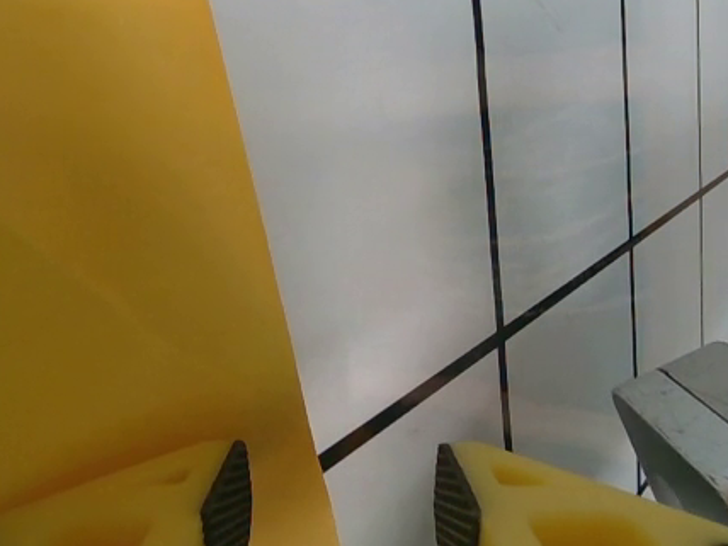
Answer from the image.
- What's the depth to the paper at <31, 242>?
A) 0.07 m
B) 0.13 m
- A) 0.07 m
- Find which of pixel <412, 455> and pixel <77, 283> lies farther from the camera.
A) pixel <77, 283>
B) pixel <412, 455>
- B) pixel <412, 455>
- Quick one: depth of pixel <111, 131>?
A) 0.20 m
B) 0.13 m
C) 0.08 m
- C) 0.08 m
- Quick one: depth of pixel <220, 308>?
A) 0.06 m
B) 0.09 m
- B) 0.09 m
